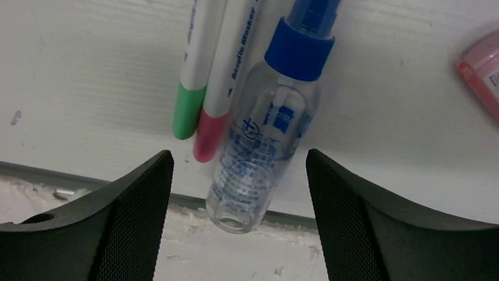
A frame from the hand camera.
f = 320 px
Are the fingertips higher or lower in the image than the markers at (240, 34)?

Lower.

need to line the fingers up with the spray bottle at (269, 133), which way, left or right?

Right.

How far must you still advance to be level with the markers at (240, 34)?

2.7 cm.

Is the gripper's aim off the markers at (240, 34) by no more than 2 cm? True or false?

False.

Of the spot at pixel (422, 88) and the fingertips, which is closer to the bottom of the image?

The fingertips.

